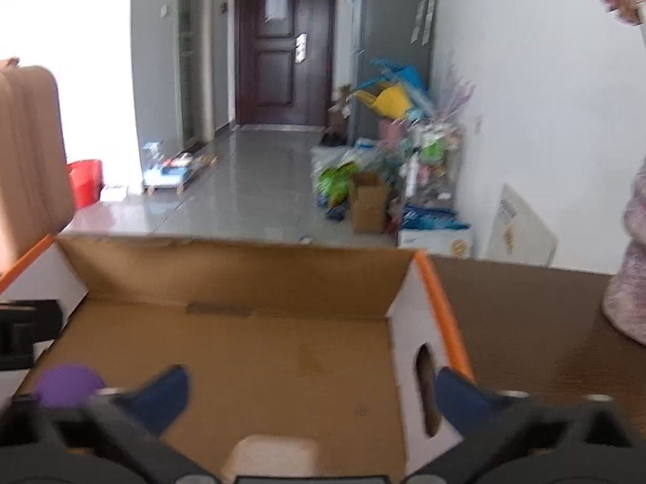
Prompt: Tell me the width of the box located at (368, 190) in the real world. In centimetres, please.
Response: 19.9 centimetres

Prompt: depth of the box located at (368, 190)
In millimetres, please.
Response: 2028 millimetres

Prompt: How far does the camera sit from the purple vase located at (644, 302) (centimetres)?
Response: 29.1 centimetres

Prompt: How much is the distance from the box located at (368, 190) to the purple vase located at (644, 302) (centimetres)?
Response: 180.4 centimetres

